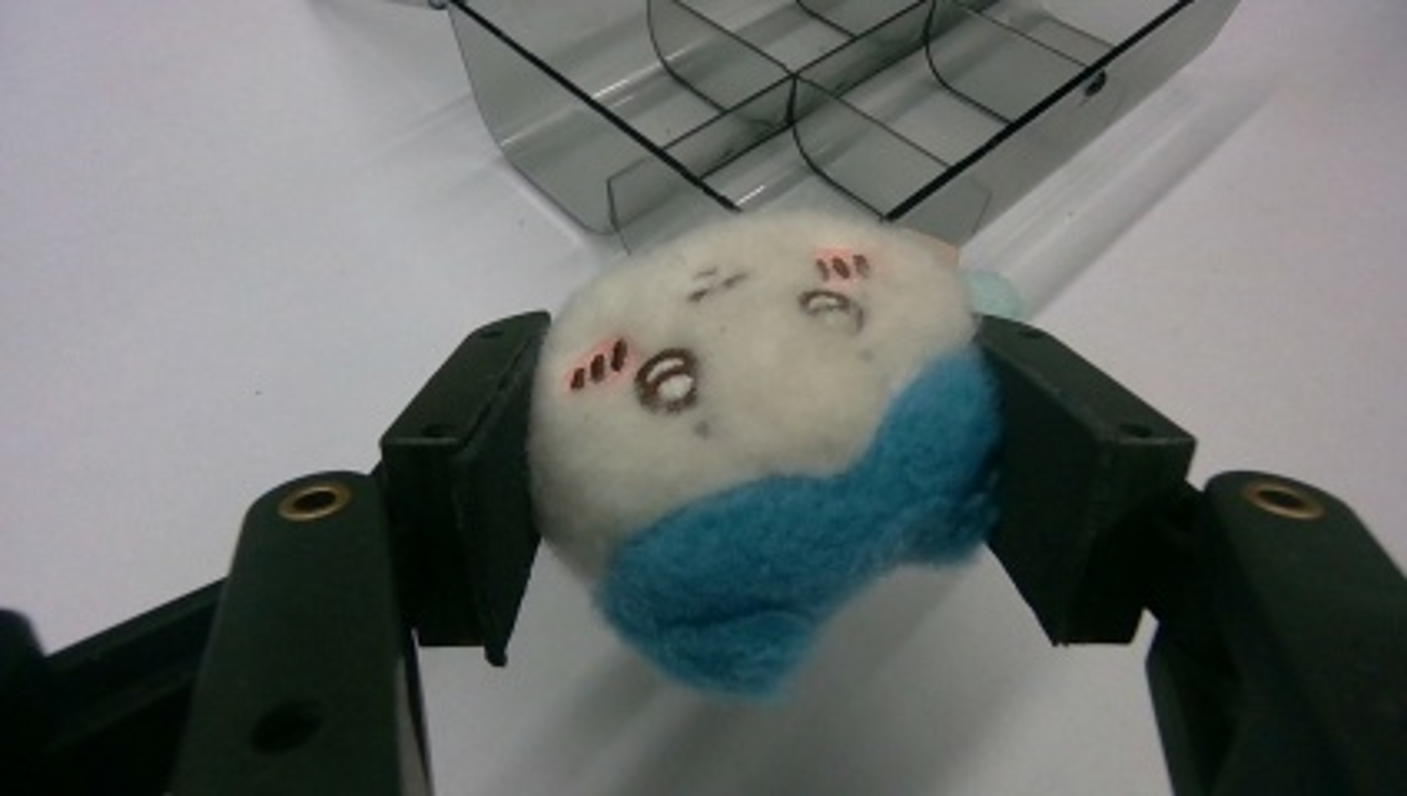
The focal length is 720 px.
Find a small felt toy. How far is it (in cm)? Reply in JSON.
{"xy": [764, 436], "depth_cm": 7.0}
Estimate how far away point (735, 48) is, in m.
0.202
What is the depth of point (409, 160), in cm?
21.0
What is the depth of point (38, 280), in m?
0.187
